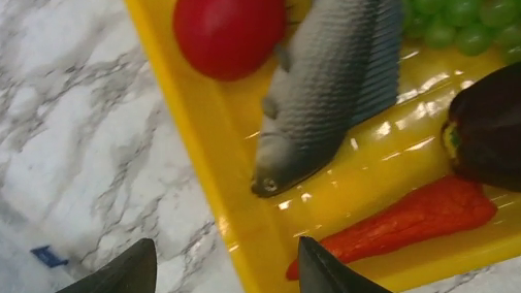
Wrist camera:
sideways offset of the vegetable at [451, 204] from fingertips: 13 cm to the right
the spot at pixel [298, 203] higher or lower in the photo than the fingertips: higher
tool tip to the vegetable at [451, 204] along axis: 7 cm
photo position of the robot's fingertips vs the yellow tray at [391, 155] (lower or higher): lower
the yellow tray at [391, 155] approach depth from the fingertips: 12 cm
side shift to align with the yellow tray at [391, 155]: 11 cm to the right
